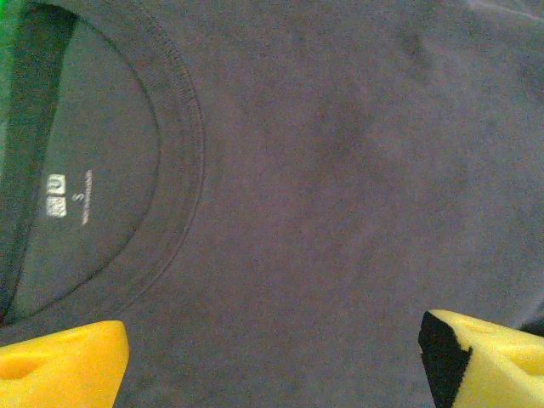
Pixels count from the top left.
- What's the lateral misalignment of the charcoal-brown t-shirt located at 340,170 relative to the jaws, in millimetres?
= 43 to the right
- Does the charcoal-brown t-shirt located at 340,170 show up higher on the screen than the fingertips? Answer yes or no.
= Yes
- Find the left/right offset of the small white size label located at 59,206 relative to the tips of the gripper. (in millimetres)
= 120 to the left
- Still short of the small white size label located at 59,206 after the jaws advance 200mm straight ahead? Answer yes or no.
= No
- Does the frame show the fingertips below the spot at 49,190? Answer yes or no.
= Yes
